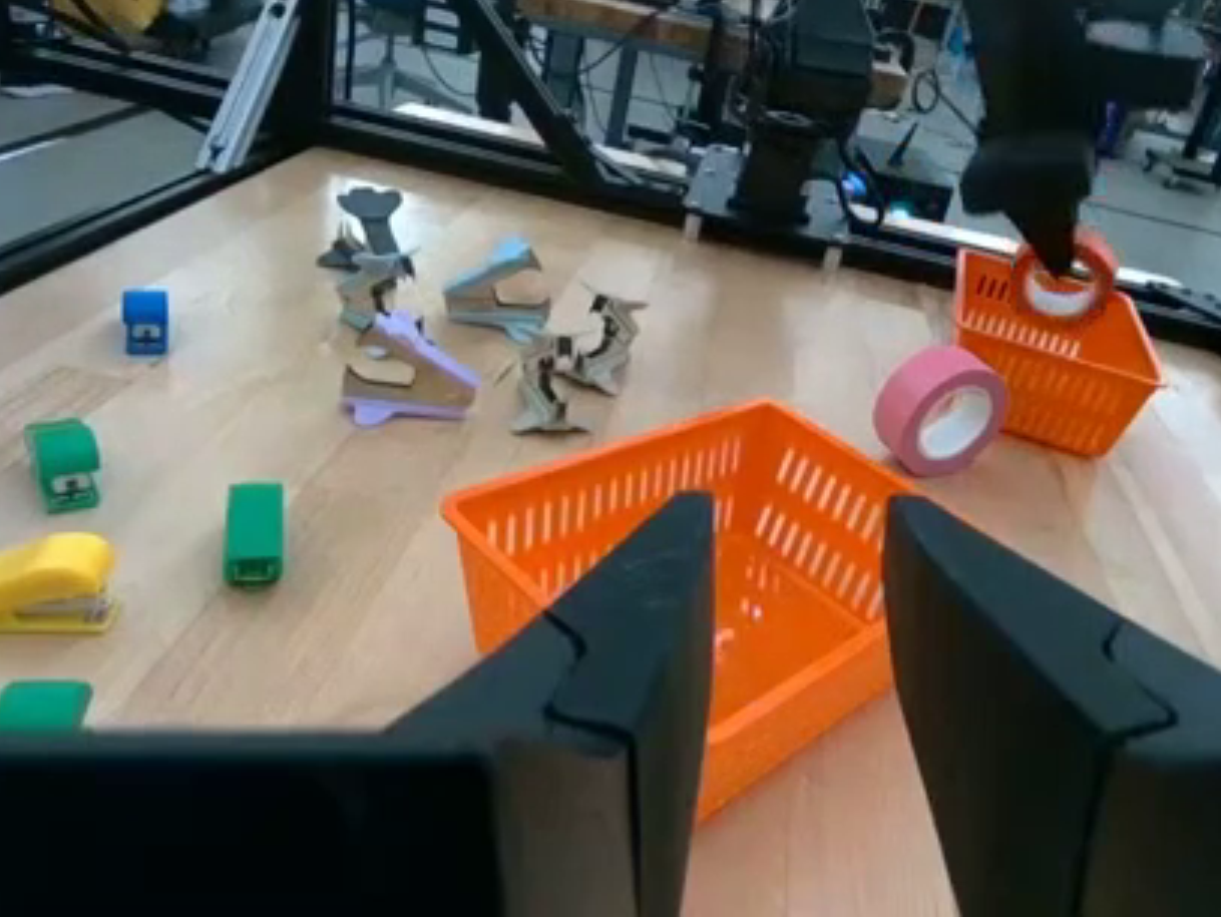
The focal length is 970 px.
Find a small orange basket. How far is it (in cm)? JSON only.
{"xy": [1078, 371], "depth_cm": 51.4}
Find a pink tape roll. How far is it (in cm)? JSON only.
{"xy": [945, 392], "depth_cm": 45.0}
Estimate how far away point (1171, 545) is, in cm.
46.6
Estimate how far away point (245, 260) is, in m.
0.531
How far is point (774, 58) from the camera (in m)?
0.688
